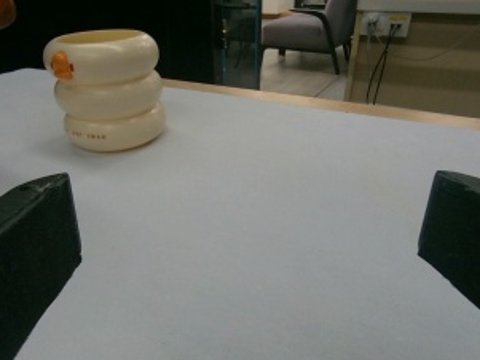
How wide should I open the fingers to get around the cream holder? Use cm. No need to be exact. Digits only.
10

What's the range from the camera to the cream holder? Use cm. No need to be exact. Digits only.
30

